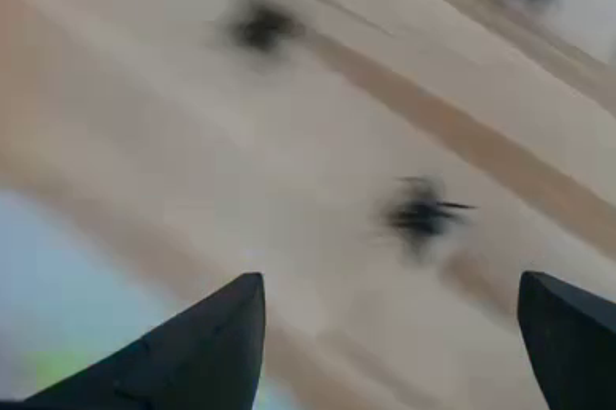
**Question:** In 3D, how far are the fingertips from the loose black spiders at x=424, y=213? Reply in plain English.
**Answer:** 9.7 centimetres in a straight line.

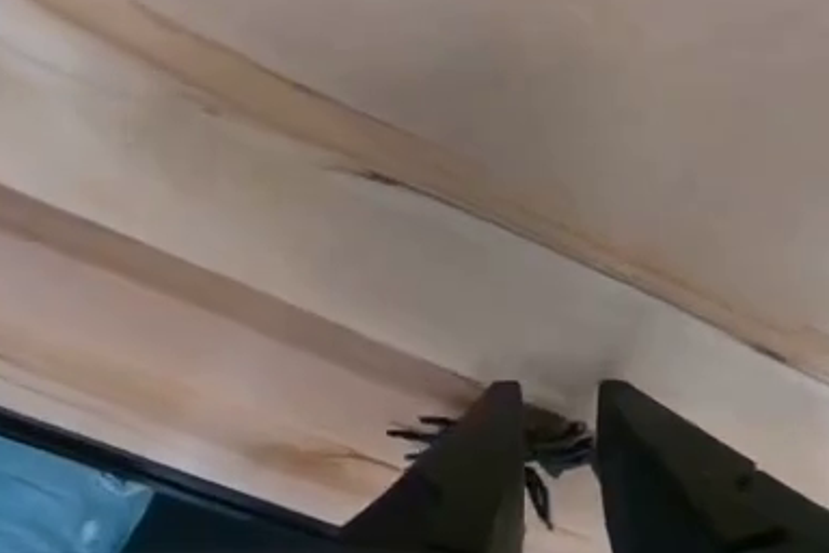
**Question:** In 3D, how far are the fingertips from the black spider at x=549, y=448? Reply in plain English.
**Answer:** 2.2 centimetres in a straight line.

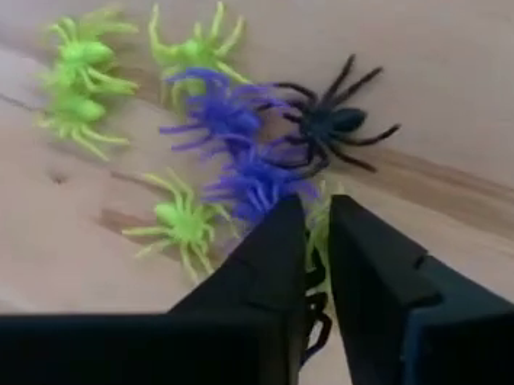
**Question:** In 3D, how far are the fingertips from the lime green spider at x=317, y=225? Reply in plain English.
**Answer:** 1.2 centimetres in a straight line.

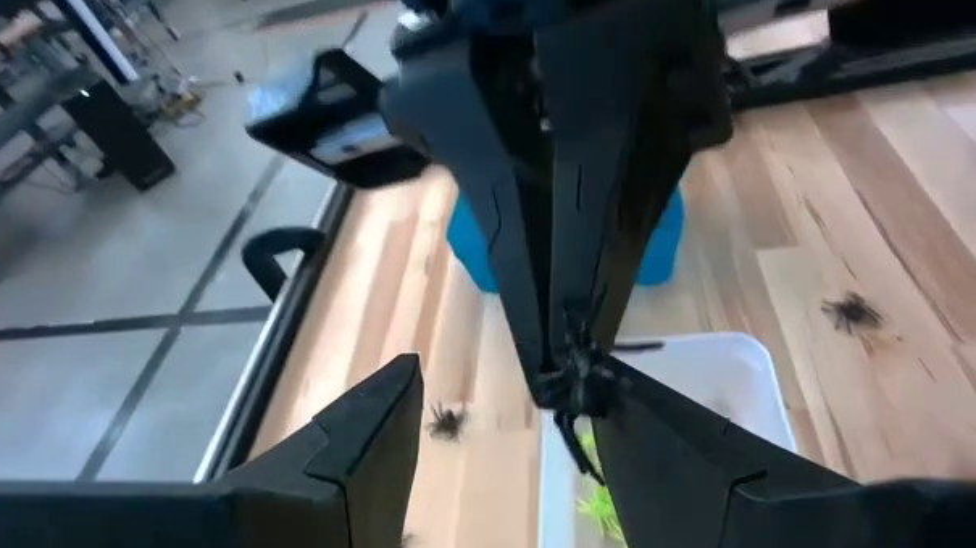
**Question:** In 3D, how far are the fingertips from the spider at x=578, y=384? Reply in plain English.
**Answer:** 1.6 centimetres in a straight line.

